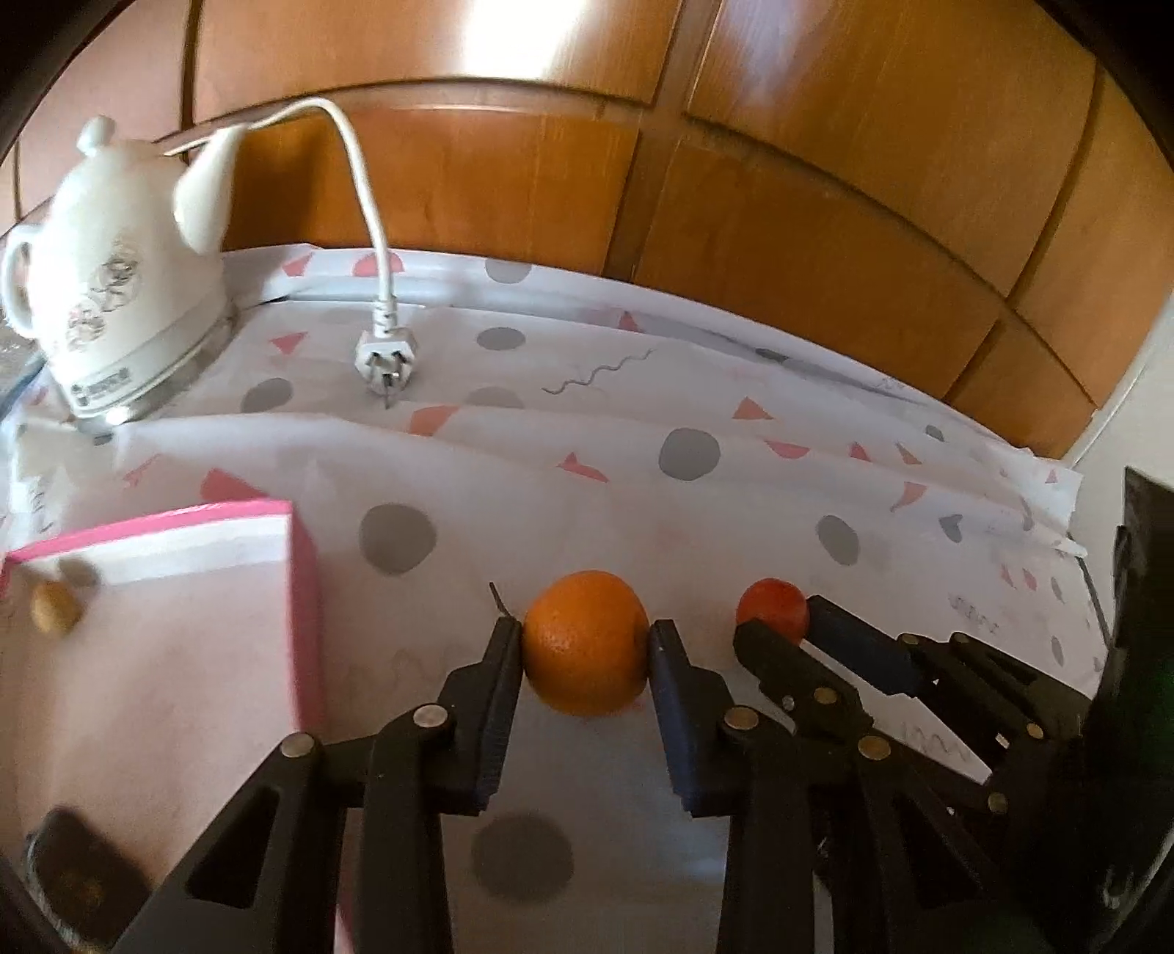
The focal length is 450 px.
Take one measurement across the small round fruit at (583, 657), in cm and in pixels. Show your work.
Physical size ≈ 3.9 cm
Edges: (581, 716), (588, 571)
Size in pixels = sqrt((588 - 581)^2 + (716 - 571)^2) = 145 px
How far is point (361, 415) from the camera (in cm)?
19.6
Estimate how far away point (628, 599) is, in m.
0.12
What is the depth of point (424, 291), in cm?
26.3
